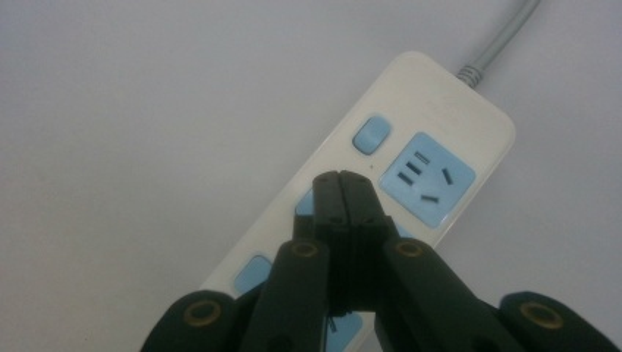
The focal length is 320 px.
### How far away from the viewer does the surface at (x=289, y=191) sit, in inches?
5.9 in

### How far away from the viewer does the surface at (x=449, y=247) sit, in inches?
6.8 in

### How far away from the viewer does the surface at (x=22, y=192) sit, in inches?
7.1 in

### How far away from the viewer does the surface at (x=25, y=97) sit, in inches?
7.4 in

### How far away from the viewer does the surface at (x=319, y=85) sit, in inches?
7.4 in

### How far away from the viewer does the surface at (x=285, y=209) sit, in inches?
5.8 in

